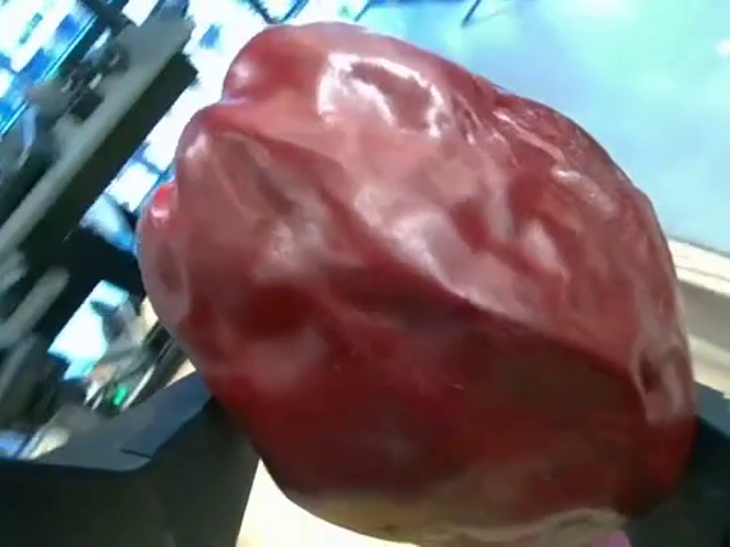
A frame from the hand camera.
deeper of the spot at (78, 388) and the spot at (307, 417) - the spot at (78, 388)
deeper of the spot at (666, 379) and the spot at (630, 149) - the spot at (630, 149)
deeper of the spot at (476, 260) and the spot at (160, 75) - the spot at (160, 75)
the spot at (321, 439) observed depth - 2.8 in
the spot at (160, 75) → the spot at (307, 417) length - 32.2 in
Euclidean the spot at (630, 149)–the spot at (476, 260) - 60.1 in
